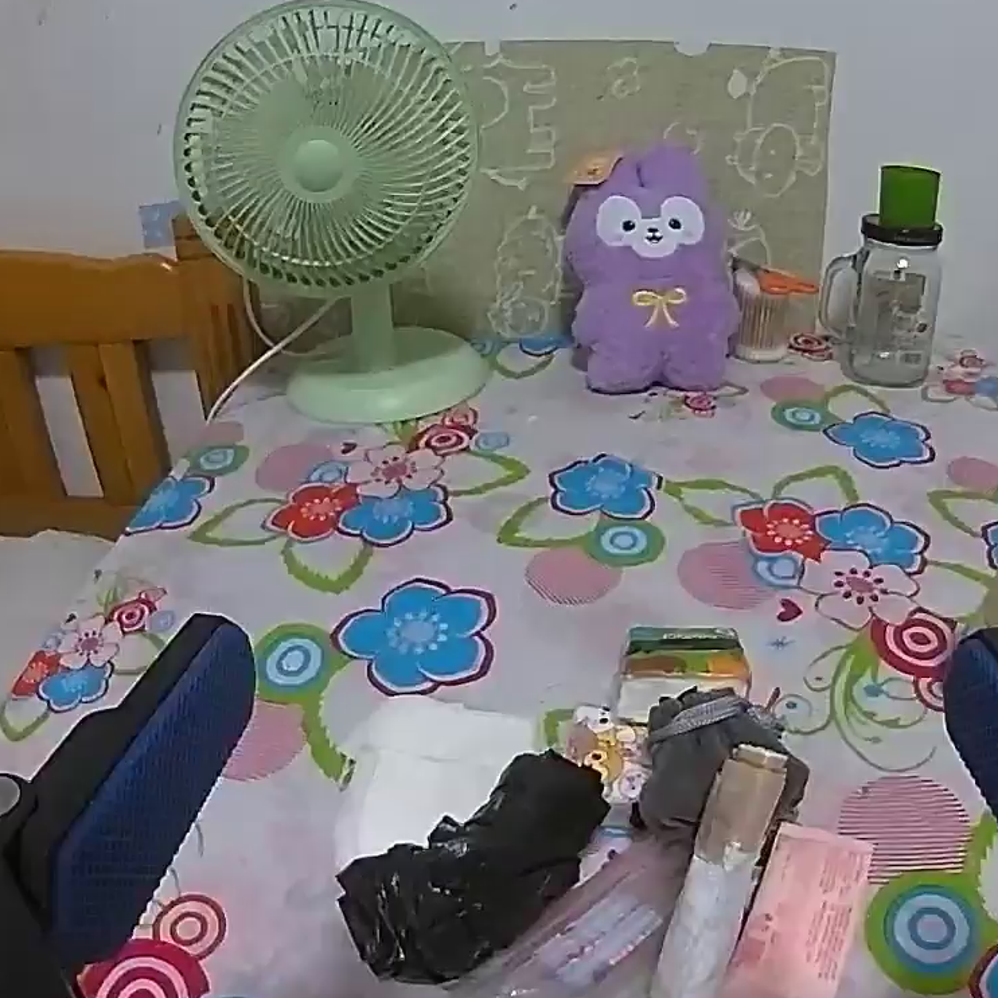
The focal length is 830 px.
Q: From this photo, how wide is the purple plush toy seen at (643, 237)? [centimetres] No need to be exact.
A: About 13 centimetres
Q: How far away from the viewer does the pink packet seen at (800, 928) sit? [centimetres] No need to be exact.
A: About 24 centimetres
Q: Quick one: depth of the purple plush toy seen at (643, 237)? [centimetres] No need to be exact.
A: About 68 centimetres
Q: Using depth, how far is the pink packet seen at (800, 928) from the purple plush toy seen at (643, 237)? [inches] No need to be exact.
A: About 21 inches
